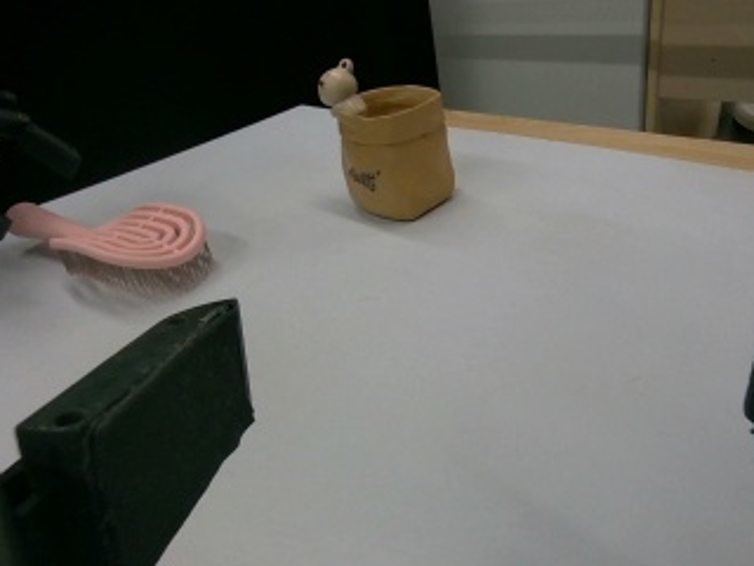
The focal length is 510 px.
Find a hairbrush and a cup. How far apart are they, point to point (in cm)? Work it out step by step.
Hairbrush: at (128, 239), depth ≈ 35.5 cm
Cup: at (399, 154), depth ≈ 34.0 cm
Offset across the image ≈ 19.8 cm
Depth offset = 35.5 - 34.0 = 1.5 cm
Total distance = √(offset across the image² + depth offset²) = √(19.8² + 1.5²) = 19.9 cm
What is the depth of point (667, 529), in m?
0.164
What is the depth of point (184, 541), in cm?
18.6
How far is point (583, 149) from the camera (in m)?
0.433
